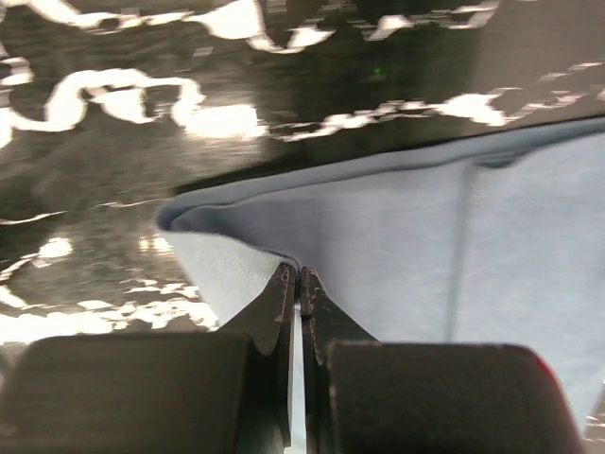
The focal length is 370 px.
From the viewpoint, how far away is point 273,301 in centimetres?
10.4

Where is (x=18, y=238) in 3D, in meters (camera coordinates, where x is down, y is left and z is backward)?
(0.005, 0.161, -0.205)

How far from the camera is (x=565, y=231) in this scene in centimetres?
20.5

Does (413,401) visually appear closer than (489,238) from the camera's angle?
Yes

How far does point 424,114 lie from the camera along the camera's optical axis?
0.168m

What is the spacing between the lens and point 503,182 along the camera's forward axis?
0.184 m

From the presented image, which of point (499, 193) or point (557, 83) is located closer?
point (557, 83)

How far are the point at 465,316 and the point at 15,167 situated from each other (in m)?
0.272

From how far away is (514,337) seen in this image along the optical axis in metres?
0.254

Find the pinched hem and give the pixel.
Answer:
(235, 266)

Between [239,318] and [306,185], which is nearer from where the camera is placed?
[239,318]

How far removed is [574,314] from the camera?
244 millimetres

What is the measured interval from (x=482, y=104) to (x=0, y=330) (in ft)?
1.066

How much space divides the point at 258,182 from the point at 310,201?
2.9 centimetres

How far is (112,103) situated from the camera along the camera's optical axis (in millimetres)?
164

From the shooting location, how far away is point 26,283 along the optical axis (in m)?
0.224

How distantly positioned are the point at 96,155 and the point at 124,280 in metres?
0.081

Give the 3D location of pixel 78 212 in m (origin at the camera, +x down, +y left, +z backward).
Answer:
(-0.010, 0.121, -0.196)
